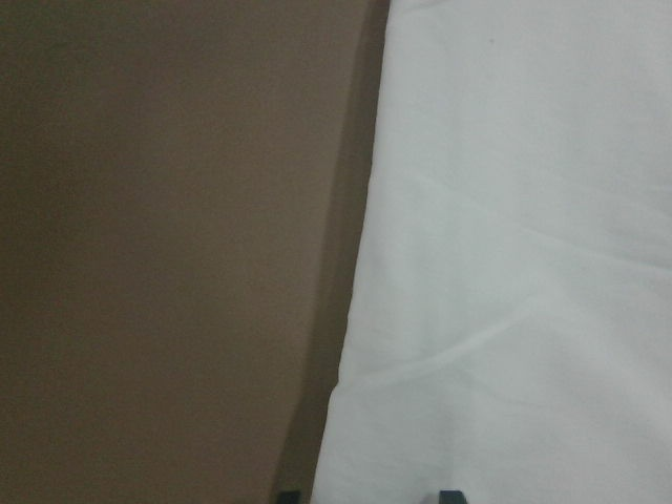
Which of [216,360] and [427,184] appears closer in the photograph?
[216,360]

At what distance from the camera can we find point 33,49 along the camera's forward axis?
17.1 centimetres

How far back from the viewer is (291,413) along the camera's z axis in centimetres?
16.6

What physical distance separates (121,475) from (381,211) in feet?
0.406

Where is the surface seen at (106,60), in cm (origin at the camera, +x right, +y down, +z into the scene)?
(-8.3, -7.0, 17.5)

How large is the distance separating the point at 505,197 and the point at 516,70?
5.6 cm

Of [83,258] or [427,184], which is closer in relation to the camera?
[83,258]

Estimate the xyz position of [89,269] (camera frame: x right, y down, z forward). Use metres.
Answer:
(-0.082, 0.005, 0.162)

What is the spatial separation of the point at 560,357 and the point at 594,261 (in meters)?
0.042

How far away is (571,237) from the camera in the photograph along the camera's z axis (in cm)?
19.5

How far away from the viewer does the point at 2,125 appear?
16.5 cm

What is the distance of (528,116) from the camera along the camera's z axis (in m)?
0.202

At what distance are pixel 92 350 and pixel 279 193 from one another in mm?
81

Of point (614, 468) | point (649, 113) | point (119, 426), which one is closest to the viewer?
point (119, 426)

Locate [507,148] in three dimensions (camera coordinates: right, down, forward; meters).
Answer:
(0.069, -0.043, 0.197)

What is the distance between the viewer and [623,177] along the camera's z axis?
20.6 centimetres

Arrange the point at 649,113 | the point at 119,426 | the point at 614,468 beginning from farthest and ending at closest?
the point at 649,113 → the point at 614,468 → the point at 119,426

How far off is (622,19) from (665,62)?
28 millimetres

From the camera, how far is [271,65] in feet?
0.610

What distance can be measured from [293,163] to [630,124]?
0.148m

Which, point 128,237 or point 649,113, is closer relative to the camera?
point 128,237

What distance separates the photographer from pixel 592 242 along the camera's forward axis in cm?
19.6

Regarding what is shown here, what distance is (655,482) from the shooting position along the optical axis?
0.178 metres
